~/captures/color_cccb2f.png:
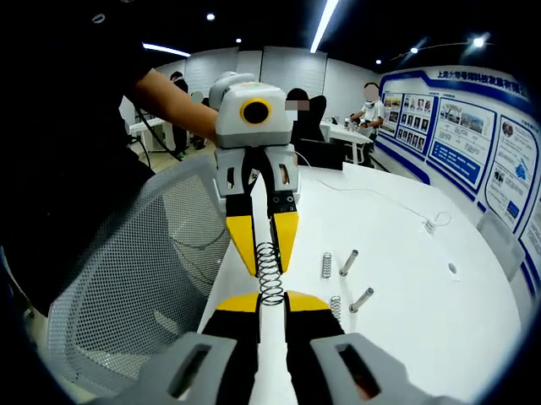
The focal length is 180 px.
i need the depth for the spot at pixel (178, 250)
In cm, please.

26.7 centimeters

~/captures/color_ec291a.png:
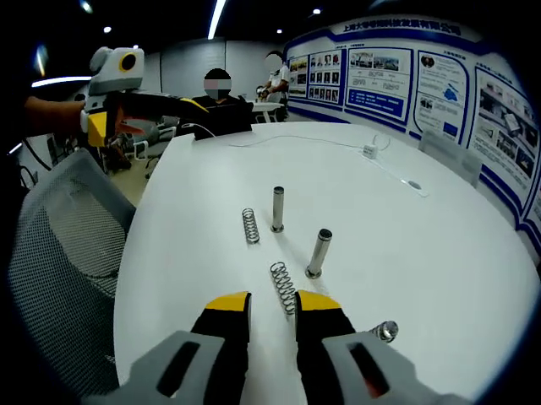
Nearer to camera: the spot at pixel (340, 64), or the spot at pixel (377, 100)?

the spot at pixel (377, 100)

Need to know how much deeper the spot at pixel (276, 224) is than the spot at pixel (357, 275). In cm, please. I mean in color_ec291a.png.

4.9 centimeters

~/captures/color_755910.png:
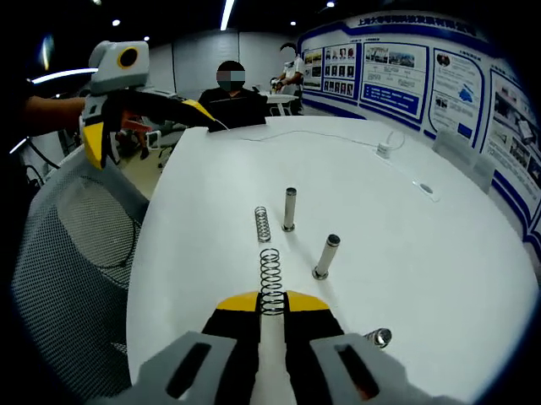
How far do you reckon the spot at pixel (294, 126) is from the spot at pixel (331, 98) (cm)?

310.5 centimeters

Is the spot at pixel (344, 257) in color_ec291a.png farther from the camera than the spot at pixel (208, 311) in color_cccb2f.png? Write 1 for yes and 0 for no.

0

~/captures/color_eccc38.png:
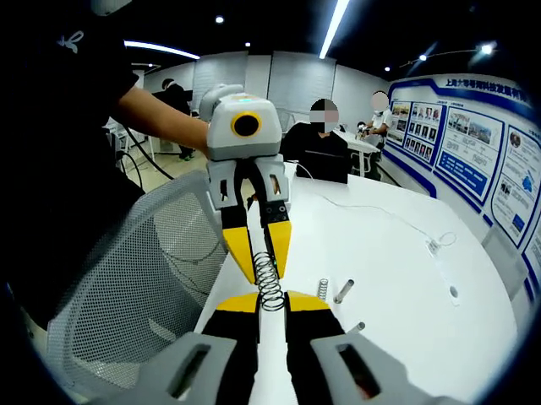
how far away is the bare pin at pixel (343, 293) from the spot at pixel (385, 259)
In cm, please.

19.6 centimeters

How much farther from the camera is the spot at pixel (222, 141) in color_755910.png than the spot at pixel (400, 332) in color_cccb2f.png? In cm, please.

31.3 centimeters

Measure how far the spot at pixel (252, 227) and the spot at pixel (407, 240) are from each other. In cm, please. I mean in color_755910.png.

22.7 centimeters

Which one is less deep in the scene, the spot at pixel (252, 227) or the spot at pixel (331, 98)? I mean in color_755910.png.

the spot at pixel (252, 227)

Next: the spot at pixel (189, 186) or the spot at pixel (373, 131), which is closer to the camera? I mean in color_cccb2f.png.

the spot at pixel (189, 186)

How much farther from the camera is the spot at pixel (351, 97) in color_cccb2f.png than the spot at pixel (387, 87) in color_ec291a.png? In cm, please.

217.3 centimeters

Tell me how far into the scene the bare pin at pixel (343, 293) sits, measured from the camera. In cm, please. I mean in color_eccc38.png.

25.2 centimeters

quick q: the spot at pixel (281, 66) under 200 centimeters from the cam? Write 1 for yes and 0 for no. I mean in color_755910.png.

0

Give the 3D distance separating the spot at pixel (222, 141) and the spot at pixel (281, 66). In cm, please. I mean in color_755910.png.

474.5 centimeters

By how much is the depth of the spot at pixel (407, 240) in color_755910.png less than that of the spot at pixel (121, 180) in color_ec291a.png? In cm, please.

187.1 centimeters

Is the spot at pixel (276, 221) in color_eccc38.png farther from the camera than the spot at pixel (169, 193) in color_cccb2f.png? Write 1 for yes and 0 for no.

0

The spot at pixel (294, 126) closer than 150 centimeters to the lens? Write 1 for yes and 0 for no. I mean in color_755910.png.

1

